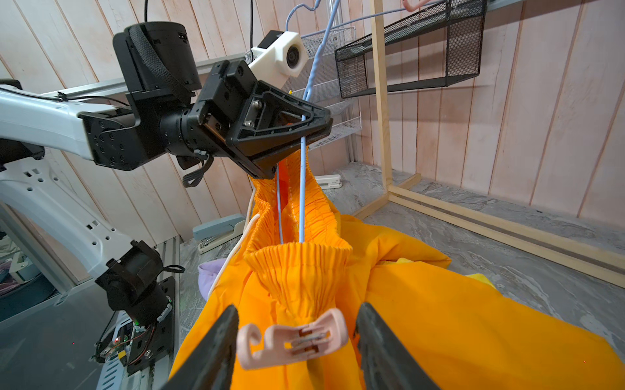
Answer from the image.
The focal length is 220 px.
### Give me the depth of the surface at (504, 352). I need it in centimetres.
15.4 centimetres.

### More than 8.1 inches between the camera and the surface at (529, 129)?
Yes.

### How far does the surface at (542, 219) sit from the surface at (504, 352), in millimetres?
427 millimetres.

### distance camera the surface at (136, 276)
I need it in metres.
0.376 metres.

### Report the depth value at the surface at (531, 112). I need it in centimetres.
43.9 centimetres.

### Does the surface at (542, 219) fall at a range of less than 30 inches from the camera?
Yes.

